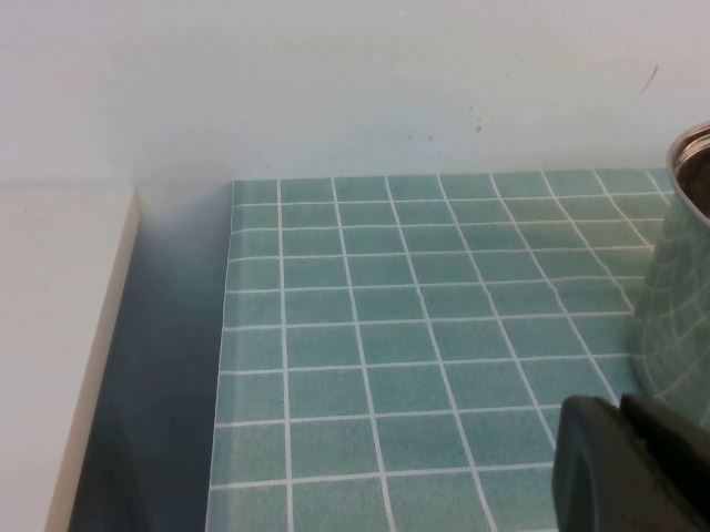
farther-by the surface at (505, 53) vs the surface at (231, 387) (inches) = 6.5
the surface at (118, 353) camera range (inches) = 28.5
nearer to lens (the surface at (42, 401) / the surface at (88, 130)) = surface at (42, 401)
real distance the surface at (231, 387) to the surface at (42, 401) (inches) = 4.3
more remote of the surface at (105, 491) and the surface at (479, 268) = surface at (105, 491)
